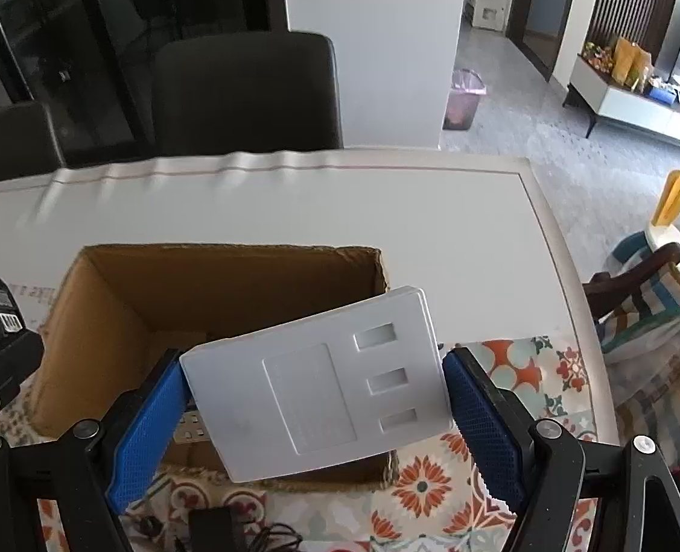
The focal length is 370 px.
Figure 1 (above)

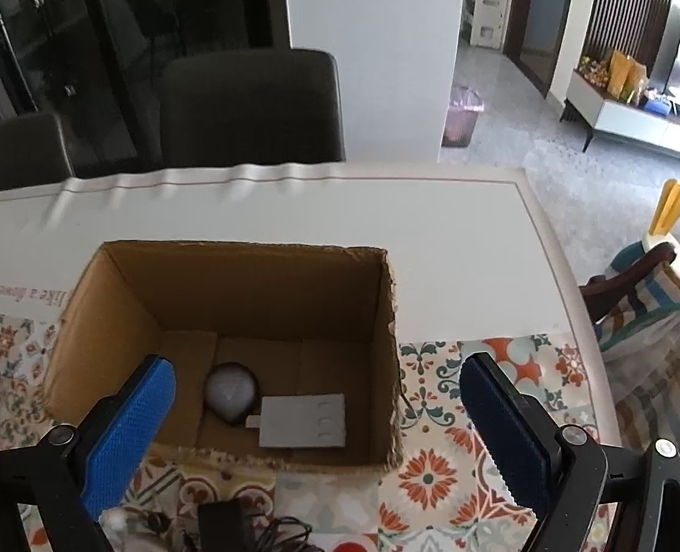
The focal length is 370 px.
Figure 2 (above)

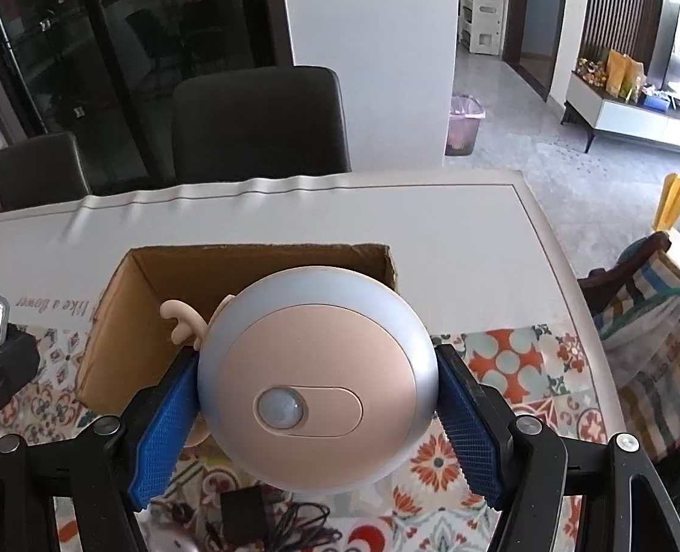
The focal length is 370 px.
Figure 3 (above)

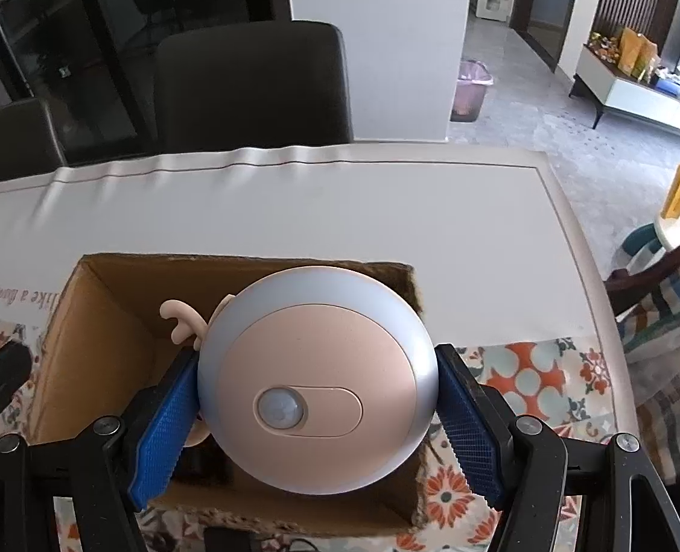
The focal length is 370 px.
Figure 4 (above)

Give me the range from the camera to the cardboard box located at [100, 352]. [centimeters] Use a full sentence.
Looking through the camera, the cardboard box located at [100, 352] is about 24.5 cm away.

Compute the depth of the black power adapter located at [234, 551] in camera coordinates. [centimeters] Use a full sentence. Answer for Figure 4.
Along the camera's viewing axis, the black power adapter located at [234, 551] is 22.3 cm out.

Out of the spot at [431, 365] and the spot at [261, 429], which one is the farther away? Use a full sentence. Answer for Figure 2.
Between the spot at [261, 429] and the spot at [431, 365], the one that lies farther from the camera is the spot at [431, 365].

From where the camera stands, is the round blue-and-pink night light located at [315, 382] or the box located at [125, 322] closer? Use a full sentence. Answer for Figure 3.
When the round blue-and-pink night light located at [315, 382] and the box located at [125, 322] are compared by distance to the camera, the closer is the round blue-and-pink night light.

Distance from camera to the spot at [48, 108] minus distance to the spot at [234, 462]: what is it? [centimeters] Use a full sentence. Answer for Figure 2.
How much farther the spot at [48, 108] is than the spot at [234, 462] from the camera: 116.0 cm.

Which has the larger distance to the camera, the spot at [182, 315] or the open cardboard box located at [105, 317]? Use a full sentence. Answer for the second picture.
Given the spot at [182, 315] and the open cardboard box located at [105, 317], the farther one from the lens is the spot at [182, 315].

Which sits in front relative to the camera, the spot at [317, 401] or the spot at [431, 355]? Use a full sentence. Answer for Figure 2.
Between the spot at [317, 401] and the spot at [431, 355], the one that comes first in depth is the spot at [317, 401].

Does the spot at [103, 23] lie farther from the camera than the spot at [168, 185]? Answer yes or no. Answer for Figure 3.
no

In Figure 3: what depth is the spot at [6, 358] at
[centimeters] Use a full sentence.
Seen from the camera, the spot at [6, 358] lies at a depth of 9.0 cm.

